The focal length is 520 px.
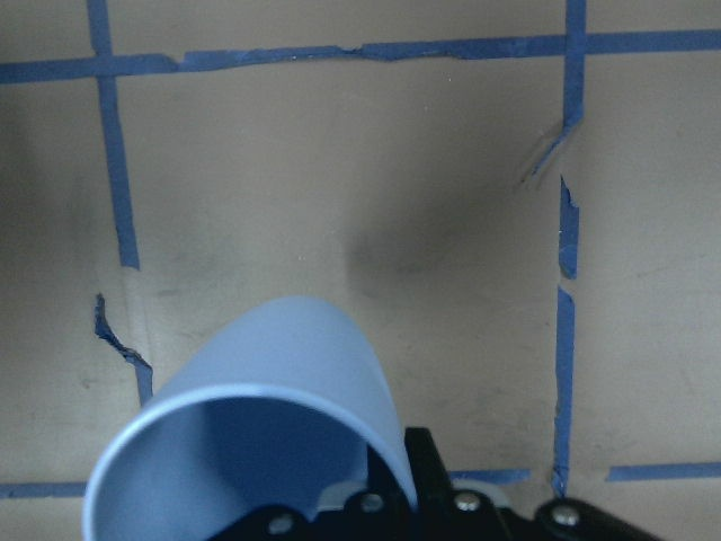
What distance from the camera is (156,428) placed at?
0.165 metres

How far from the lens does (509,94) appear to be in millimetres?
262

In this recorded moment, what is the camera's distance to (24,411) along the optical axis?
11.81 inches

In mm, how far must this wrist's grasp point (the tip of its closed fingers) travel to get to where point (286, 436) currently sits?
64

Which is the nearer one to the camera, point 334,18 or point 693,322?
point 334,18

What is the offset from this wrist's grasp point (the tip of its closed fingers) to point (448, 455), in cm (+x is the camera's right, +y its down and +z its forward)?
(3.7, 5.0, 14.3)

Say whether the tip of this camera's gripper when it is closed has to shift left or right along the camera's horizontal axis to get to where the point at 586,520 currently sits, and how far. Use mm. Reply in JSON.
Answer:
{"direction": "right", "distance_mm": 33}

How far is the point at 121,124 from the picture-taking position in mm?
267

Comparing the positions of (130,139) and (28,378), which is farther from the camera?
(28,378)

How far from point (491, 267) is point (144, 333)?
0.194 metres

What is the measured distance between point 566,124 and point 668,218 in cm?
7.5

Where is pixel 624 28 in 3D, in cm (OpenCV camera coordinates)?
(12.7, -11.7, 25.5)

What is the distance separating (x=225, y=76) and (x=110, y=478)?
19.6cm

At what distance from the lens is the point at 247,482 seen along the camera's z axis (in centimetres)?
18.9

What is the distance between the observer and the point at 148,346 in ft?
0.956

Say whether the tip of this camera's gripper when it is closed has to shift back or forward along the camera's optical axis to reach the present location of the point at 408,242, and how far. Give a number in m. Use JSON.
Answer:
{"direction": "forward", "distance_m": 0.118}

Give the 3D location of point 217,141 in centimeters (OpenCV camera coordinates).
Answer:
(-7.7, -6.5, 26.9)

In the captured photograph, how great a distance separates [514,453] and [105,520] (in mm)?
229

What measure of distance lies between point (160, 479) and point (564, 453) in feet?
0.755

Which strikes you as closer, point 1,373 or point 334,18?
point 334,18

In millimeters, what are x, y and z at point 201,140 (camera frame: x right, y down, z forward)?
(-86, -65, 269)

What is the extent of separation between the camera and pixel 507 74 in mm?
260

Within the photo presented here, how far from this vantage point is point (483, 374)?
29.2 centimetres

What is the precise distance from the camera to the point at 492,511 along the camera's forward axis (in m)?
0.110

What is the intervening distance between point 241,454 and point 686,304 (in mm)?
243
